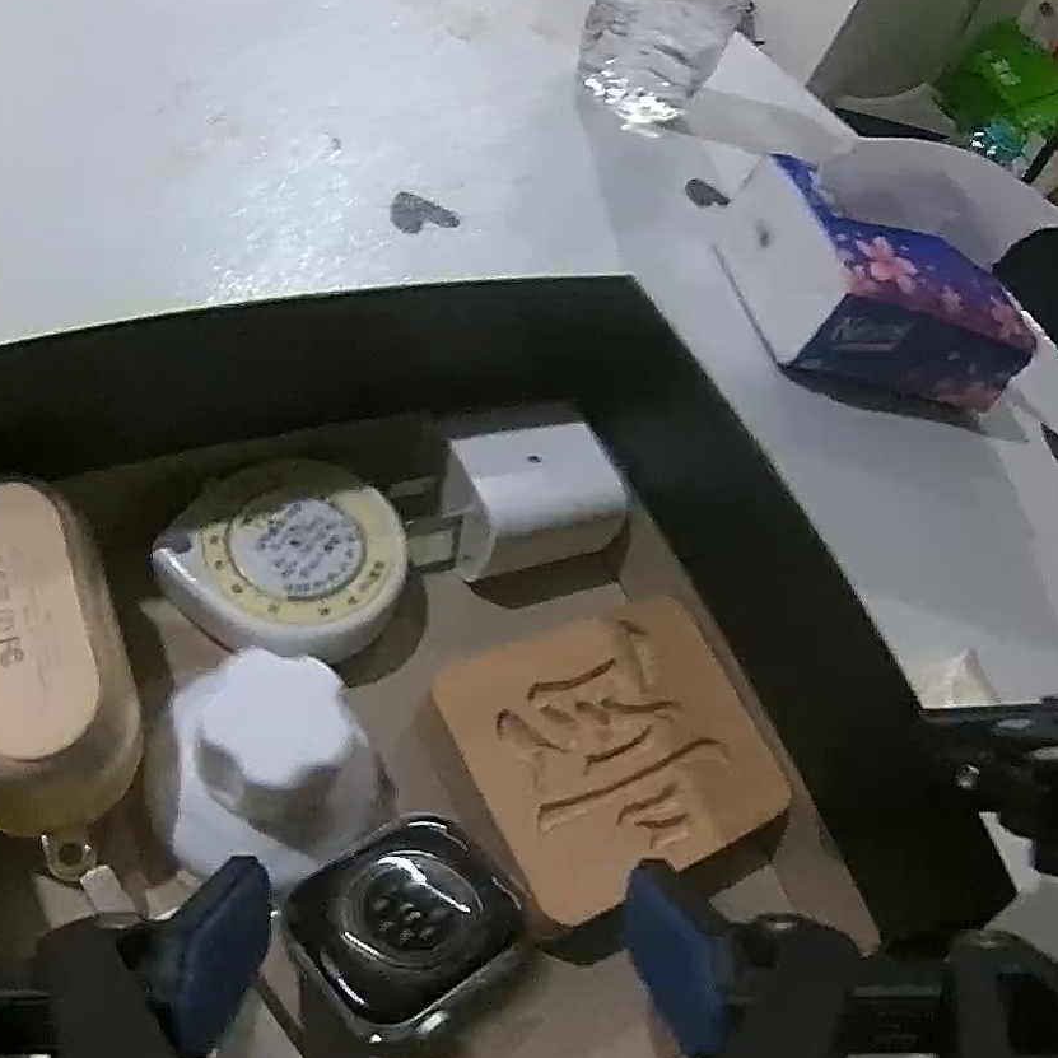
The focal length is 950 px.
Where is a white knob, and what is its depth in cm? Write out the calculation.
Pixel: (276, 731)
Opposite edges: (223, 805), (325, 664)
Size in the image = sqrt((325 - 223)^2 + (805 - 664)^2) = 174 px
Actual size: about 3.4 cm
Depth = focal length * actual size / size in the image = 950 * 3.4 / 174 = 18.6 cm
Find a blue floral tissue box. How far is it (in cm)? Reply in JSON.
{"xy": [885, 306], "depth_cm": 30.9}
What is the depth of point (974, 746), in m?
0.159
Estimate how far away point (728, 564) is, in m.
0.226
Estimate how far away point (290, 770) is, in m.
0.173
